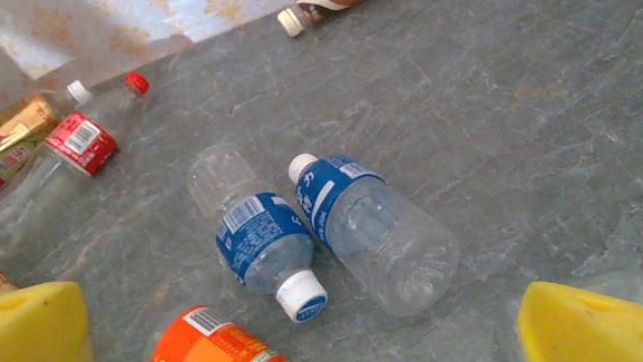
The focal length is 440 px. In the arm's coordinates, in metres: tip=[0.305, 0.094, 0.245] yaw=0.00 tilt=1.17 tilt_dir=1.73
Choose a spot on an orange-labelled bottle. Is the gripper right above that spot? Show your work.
Orange-labelled bottle: pixel (213, 360)
Going straight down, the gripper lands: below the image
Gap right in the image ≈ -0.121 m
Gap up in the image ≈ 0.031 m
Image right, in the arm's axes = (cos(yaw), sin(yaw)) = (cos(0.00), sin(0.00)) = (1.000, 0.000)
Image up, in the arm's axes = (-sin(yaw), cos(yaw)) = (0.000, 1.000)
Move = gap right × image right + gap up × image up = -0.121 × (1.000, 0.000) + 0.031 × (0.000, 1.000) = (-0.121, 0.031) m
New position = tip + move = (0.305, 0.094) + (-0.121, 0.031) = (0.184, 0.125) m
Distance to move = √((-0.121)² + 0.031²) = 0.125 m
Lined up (within 0.02 m)? 0.125 ≥ 0.02, so no
